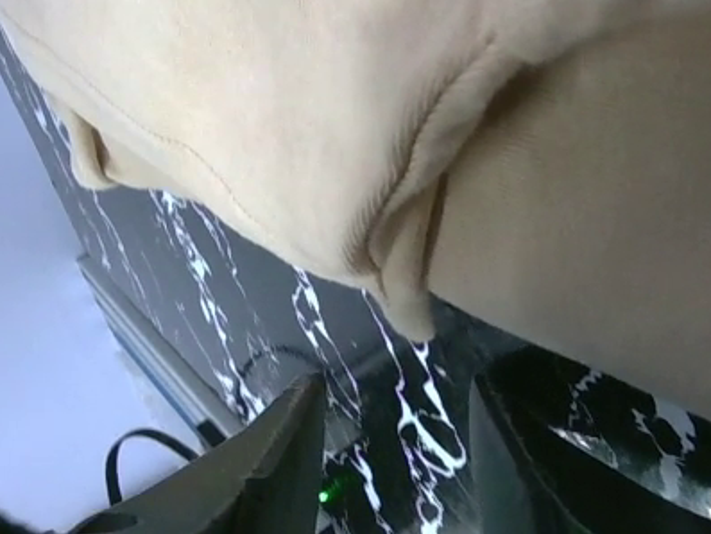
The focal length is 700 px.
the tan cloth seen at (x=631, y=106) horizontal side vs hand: Right.
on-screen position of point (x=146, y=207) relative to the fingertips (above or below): Above.
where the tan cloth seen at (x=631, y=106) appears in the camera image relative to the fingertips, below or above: Above.
